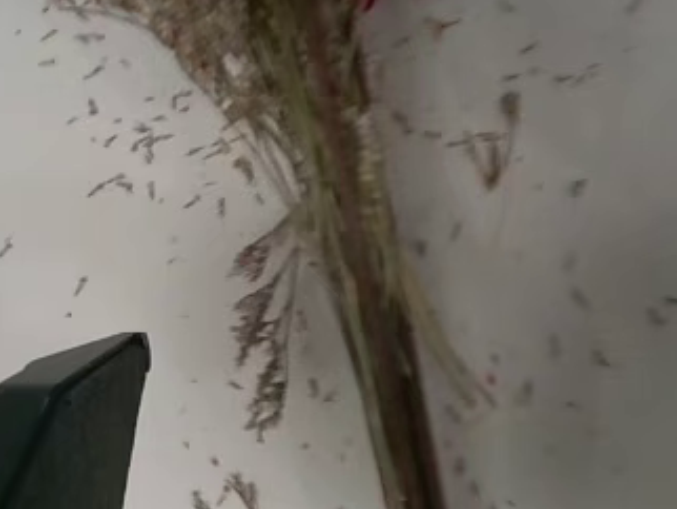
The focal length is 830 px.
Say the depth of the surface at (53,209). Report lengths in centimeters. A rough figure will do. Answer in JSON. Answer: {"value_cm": 17}
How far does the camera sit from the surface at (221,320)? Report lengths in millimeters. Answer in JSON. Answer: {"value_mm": 155}
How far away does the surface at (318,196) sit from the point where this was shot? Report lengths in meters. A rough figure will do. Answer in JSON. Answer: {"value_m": 0.14}
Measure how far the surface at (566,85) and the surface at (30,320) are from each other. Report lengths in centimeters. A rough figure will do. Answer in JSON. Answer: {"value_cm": 11}
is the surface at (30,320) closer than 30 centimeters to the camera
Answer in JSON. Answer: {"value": true}
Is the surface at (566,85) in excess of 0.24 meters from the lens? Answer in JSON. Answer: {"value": false}
